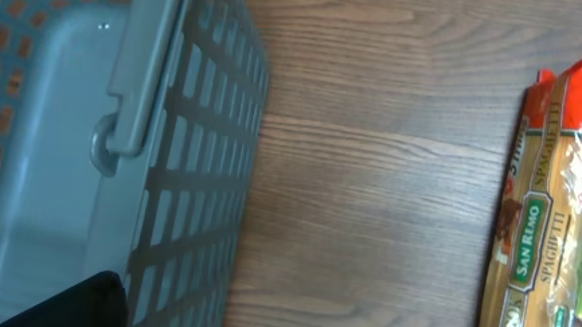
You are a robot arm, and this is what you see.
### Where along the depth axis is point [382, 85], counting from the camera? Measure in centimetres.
41.0 cm

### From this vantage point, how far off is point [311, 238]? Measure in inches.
16.3 in

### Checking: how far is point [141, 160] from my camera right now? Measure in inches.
6.8 in

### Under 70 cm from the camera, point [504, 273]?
Yes

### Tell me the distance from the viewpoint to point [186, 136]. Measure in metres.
0.228 m

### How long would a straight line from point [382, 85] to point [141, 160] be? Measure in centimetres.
28.6 cm

